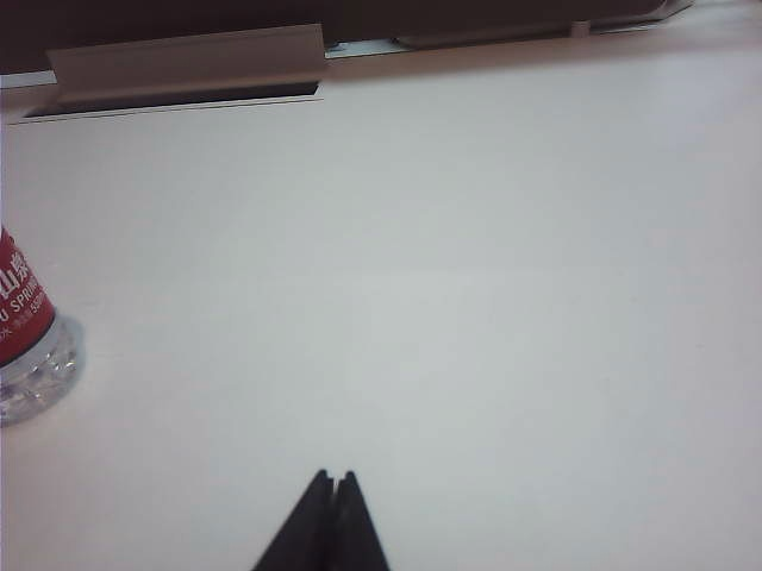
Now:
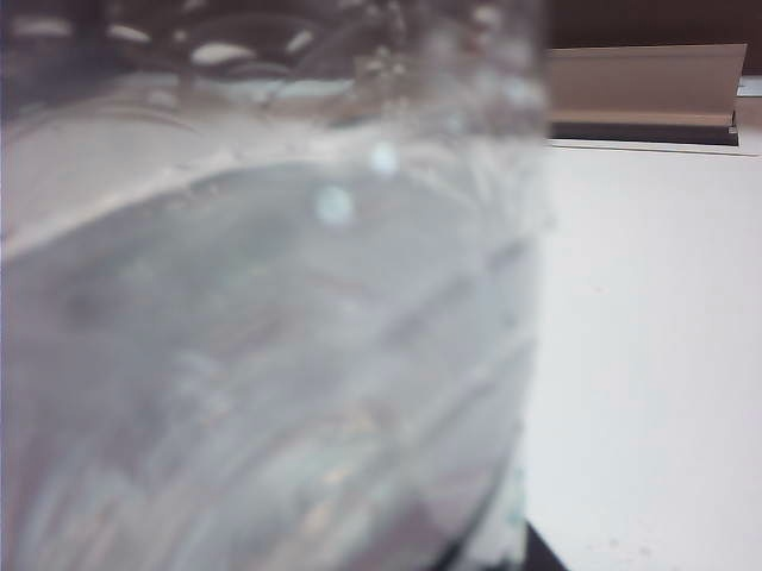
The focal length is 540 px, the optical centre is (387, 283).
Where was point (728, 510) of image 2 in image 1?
[214, 264]
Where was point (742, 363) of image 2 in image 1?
[253, 208]
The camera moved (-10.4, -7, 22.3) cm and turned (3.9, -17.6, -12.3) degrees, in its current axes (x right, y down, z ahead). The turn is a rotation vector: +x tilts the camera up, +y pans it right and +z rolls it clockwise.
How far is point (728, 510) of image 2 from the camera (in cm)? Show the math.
In image 1: (214, 264)
Lens distortion: small
With the camera's turn undone = (214, 264) rotated by (-3.9, 17.6, 12.3) degrees = (388, 283)
Shift in x = 388 - 728 = -340 px
Pixels from centre = 388 - 387 = 1 px
Depth = (focal length * move right - pixels from centre * move ahead) / shift = (540 * (-10.4) - 1 * 22.3) / (-340) = (-5616 - 22.3) / (-340) = -5638.3 / (-340) = 16.6 cm
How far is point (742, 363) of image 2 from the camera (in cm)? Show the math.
In image 1: (253, 208)
Lens distortion: small
With the camera's turn undone = (253, 208) rotated by (-3.9, 17.6, 12.3) degrees = (435, 238)
Shift in x = 435 - 742 = -307 px
Pixels from centre = 435 - 387 = 48 px
Depth = (focal length * move right - pixels from centre * move ahead) / shift = (540 * (-10.4) - 48 * 22.3) / (-307) = (-5616 - 1070.4) / (-307) = -6686.4 / (-307) = 21.8 cm
